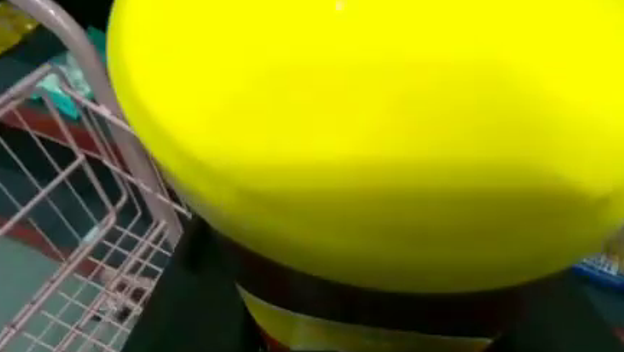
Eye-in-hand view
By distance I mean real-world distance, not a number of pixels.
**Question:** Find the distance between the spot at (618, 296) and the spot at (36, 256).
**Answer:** About 116 centimeters apart.

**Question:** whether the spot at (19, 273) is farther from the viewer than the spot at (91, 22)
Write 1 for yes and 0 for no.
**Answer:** 1

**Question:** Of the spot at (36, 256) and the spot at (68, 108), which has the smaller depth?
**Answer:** The closer one is the spot at (68, 108).

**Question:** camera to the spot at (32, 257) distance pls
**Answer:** Looks like 109 centimeters.

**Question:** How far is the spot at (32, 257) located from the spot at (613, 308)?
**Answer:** 115 centimeters

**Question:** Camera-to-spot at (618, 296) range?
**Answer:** Roughly 66 centimeters from the viewpoint.

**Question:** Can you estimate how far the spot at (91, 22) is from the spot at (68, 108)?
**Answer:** Roughly 29 centimeters in a straight line.

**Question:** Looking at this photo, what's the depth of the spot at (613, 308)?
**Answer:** I'd say 65 centimeters.

